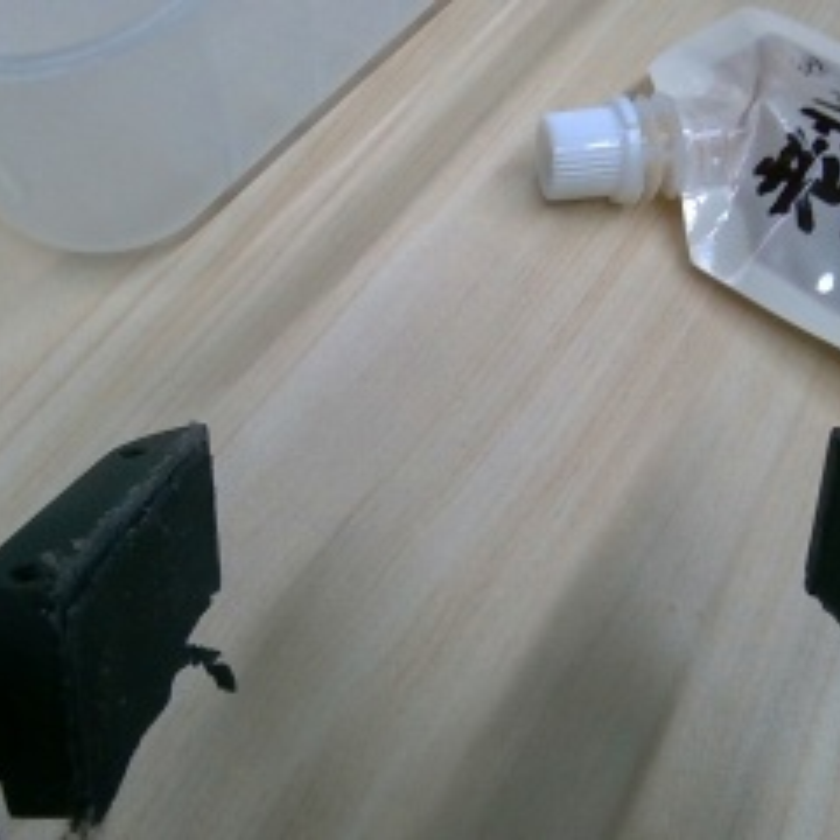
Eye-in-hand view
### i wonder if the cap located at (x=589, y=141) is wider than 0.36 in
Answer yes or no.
yes

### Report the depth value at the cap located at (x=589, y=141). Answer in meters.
That's 0.149 m.

